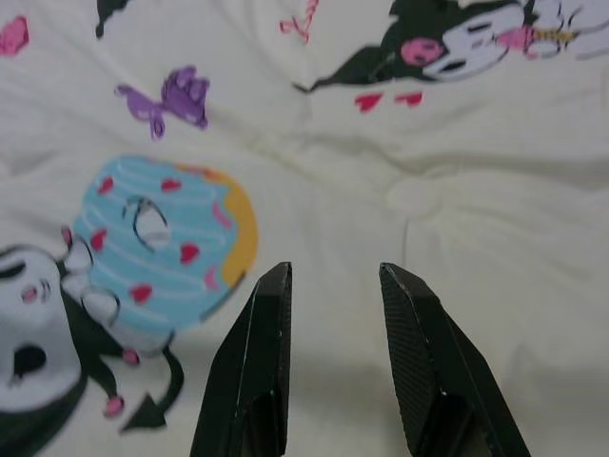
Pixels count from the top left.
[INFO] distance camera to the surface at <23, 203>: 0.28 m
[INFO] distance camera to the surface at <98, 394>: 0.20 m
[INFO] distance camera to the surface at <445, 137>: 0.28 m
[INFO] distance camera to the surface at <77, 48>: 0.45 m
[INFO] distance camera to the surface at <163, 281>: 0.22 m
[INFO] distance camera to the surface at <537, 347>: 0.17 m
